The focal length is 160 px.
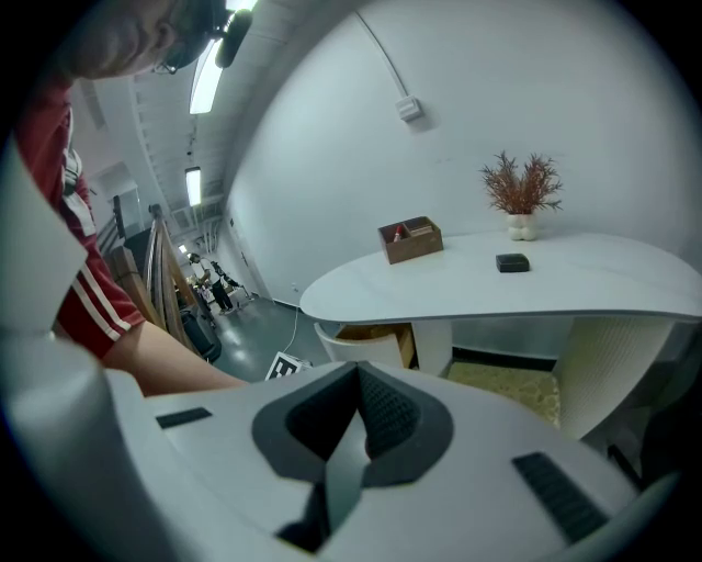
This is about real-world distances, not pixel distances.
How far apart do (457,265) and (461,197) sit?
398 mm

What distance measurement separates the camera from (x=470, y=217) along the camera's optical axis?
59.3cm

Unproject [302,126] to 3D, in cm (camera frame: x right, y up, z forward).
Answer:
(-37.5, 106.8, 90.2)

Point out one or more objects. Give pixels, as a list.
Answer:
- drawer [368,343]

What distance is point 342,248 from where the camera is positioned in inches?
46.00

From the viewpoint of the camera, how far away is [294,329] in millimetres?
1941

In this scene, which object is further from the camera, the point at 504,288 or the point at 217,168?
the point at 217,168

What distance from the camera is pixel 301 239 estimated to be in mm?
1475

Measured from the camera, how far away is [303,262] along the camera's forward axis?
1.62m

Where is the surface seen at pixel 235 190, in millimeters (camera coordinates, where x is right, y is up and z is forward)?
(-1992, 1447, 2213)

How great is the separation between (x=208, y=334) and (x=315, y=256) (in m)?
1.84

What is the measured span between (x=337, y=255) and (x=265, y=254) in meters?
1.56

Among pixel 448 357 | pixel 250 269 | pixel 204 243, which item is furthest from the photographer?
pixel 204 243

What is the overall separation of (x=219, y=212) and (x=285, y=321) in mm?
3724

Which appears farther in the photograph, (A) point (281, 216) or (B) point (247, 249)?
(B) point (247, 249)

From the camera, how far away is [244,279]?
4172 mm

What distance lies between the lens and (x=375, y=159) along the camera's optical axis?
0.74 metres

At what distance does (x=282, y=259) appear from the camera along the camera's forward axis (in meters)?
1.93
